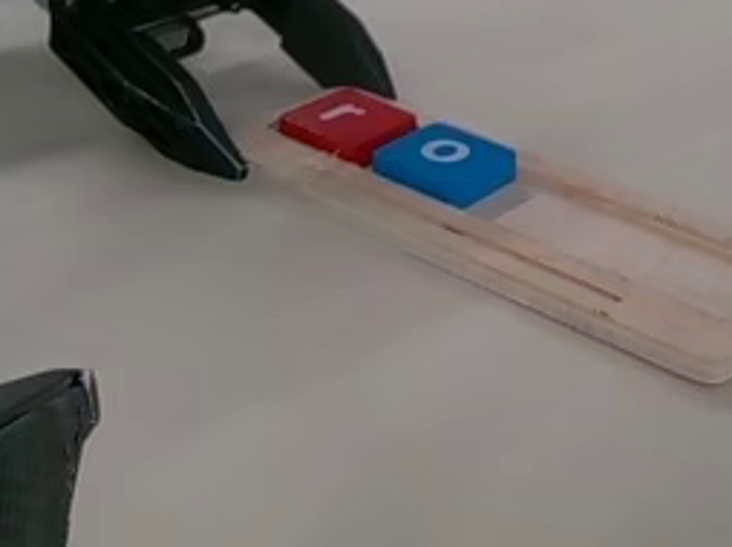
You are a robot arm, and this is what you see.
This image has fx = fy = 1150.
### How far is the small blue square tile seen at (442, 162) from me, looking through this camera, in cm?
Its depth is about 33.3 cm.

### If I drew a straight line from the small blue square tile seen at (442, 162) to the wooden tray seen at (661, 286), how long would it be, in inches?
Close to 3.1 in.

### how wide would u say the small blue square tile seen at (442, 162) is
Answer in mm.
38 mm, roughly.

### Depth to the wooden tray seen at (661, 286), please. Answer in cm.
About 29.4 cm.

